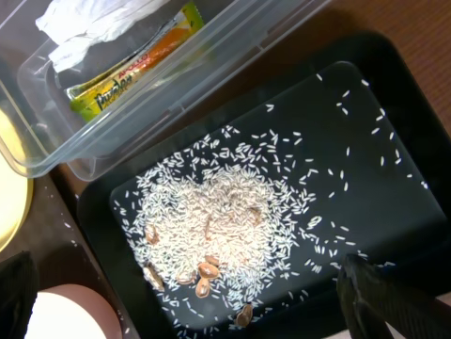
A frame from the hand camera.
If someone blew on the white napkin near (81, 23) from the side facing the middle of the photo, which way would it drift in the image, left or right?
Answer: Left
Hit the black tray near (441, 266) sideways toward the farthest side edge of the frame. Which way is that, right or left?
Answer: Left
